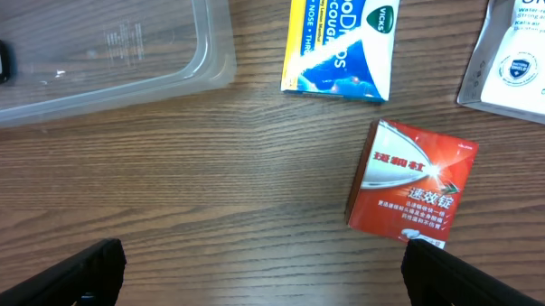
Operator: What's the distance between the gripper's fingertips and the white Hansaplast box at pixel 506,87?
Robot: Approximately 0.205 metres
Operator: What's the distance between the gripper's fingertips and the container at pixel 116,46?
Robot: Approximately 0.279 metres
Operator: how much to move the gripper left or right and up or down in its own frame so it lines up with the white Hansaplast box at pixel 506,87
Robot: Right: 0.163 metres, then up: 0.028 metres
